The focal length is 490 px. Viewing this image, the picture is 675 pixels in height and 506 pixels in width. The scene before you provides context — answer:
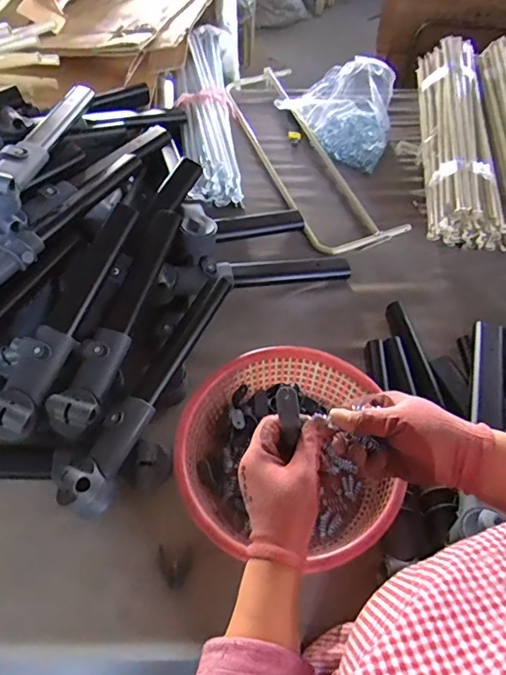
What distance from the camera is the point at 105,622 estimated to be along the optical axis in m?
0.611

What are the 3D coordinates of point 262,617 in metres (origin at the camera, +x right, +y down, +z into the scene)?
(0.008, 0.217, 0.382)

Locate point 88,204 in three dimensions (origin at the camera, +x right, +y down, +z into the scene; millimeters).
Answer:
(-279, -226, 827)

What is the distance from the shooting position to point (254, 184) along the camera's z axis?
3.613 ft

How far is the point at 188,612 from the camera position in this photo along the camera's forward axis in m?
0.616

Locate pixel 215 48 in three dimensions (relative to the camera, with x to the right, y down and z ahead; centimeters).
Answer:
(-10.2, -78.2, 131.5)

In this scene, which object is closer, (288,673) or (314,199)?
(288,673)

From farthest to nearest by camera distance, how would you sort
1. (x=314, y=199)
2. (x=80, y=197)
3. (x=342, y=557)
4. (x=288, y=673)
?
(x=314, y=199) > (x=80, y=197) > (x=342, y=557) > (x=288, y=673)

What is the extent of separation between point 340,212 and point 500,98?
50.9 centimetres

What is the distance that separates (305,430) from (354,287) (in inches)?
20.66

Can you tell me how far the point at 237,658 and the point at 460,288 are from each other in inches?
29.65

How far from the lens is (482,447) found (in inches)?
16.56

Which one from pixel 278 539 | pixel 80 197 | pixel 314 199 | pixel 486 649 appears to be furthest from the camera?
pixel 314 199

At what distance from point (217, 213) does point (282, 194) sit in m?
0.164

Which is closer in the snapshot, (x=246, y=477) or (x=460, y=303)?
(x=246, y=477)

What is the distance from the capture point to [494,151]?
40.46 inches

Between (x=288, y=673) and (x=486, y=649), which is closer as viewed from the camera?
(x=486, y=649)

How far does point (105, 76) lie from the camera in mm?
1210

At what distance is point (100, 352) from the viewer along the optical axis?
0.715 metres

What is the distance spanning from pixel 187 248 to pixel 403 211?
19.61 inches

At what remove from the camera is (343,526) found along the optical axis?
661mm

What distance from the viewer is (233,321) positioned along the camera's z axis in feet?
2.759

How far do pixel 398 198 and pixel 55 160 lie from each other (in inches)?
27.79
